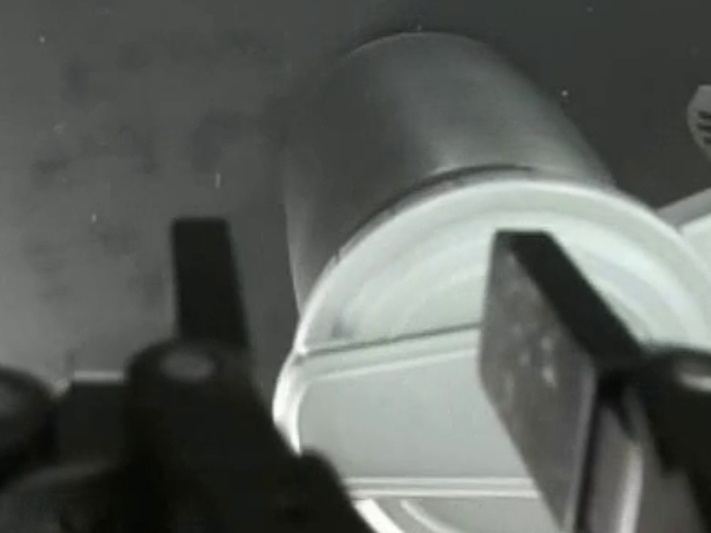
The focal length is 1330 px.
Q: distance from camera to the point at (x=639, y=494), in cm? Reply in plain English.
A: In this image, the depth of the point at (x=639, y=494) is roughly 13.0 cm.
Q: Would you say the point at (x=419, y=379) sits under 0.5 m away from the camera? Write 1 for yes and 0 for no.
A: 1
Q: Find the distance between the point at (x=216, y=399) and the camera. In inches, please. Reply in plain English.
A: The point at (x=216, y=399) appears at a camera distance of 4.8 in.
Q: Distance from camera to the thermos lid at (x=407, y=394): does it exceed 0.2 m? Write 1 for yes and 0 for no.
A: 1
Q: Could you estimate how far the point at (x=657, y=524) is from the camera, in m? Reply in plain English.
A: Relative to the camera, the point at (x=657, y=524) sits at a depth of 0.123 m.
